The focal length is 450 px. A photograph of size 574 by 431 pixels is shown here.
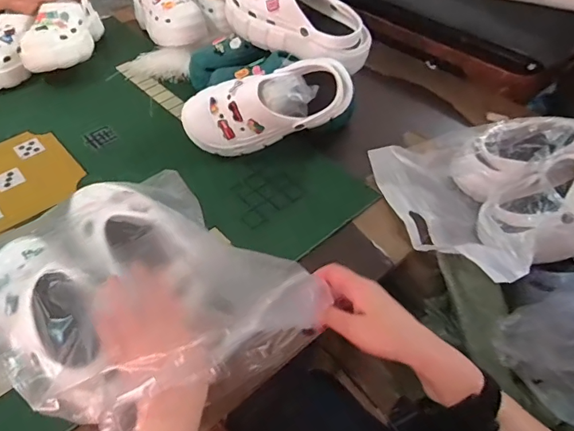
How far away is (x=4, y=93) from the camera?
90.3 centimetres

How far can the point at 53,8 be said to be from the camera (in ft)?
3.006

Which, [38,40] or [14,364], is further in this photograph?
[38,40]

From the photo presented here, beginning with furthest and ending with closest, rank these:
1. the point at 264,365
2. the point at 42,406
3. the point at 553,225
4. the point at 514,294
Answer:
the point at 514,294
the point at 553,225
the point at 264,365
the point at 42,406

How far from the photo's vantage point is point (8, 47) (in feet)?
2.886

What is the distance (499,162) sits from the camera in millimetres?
680

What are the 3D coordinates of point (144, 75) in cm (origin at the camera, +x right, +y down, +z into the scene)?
(-31.6, -31.0, 94.6)

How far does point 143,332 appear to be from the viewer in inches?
16.94

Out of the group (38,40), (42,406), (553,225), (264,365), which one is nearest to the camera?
(42,406)

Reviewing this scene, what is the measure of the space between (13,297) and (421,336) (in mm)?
433

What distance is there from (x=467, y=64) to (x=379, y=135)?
228 millimetres

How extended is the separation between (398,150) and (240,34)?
36.2 centimetres

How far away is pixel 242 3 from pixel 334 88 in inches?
9.79

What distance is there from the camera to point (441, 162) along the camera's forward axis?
78.2cm

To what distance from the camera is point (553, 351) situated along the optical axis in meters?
0.668

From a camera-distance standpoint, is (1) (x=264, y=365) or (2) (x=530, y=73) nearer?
(1) (x=264, y=365)

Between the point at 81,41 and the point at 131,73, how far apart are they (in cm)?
12.3

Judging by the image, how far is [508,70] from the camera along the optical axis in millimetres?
923

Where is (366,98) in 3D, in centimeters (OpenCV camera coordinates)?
(17.4, -26.5, 102.1)

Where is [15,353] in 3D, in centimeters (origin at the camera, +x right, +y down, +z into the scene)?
(-28.0, 14.2, 44.2)

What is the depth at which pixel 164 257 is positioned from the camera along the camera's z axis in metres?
0.490

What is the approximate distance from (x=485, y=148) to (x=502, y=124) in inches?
2.50
